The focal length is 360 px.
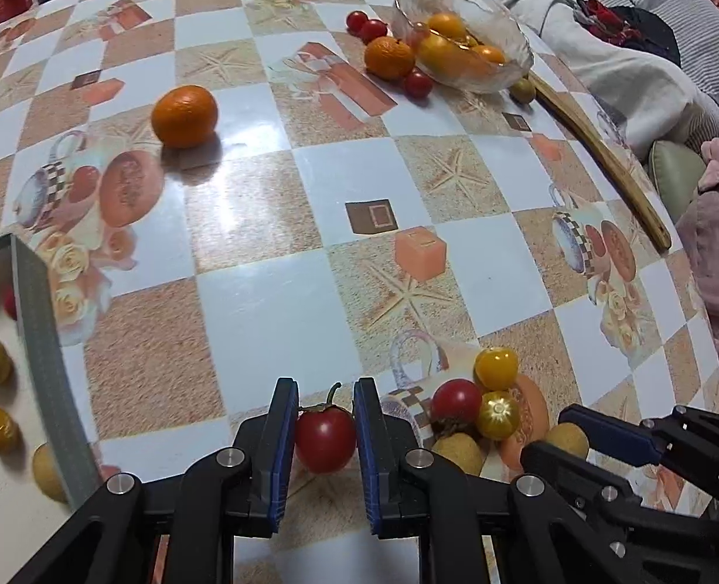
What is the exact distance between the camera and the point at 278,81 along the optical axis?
213 mm

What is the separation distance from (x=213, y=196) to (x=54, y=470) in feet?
0.500

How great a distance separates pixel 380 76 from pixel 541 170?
0.459 ft

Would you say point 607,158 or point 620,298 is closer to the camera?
point 620,298

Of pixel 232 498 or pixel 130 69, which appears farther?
pixel 130 69

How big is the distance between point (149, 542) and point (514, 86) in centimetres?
36.5

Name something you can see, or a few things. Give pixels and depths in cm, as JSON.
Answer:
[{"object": "long wooden stick", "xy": [610, 171], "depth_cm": 26.4}, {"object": "loose mandarin", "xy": [184, 117], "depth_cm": 15.6}, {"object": "shallow white box", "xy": [36, 318], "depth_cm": 11.0}, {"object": "cherry tomato", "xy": [326, 438], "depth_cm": 11.0}]

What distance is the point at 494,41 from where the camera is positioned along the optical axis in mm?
267

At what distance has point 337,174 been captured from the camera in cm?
19.5

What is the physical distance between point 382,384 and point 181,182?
0.484 feet

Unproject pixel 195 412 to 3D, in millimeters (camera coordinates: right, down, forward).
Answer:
(-70, 52, 137)

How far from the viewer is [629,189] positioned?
25.9 cm

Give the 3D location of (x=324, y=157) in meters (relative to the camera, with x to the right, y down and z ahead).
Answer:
(-0.019, -0.078, 0.197)

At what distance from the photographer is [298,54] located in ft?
0.747

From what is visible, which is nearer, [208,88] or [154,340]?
[154,340]

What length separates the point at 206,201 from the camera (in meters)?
0.172

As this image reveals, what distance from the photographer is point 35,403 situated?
0.089 meters

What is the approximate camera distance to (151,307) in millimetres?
147
